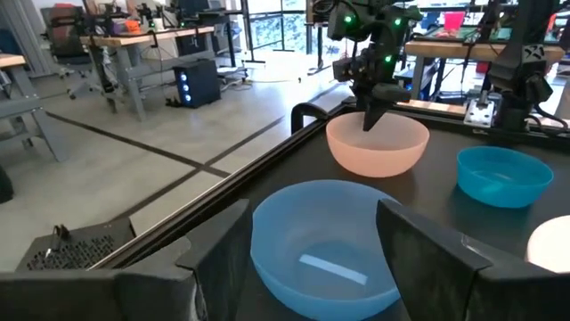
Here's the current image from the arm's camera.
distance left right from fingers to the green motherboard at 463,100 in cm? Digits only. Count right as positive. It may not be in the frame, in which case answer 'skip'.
skip
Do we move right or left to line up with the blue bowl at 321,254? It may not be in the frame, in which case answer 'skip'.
right
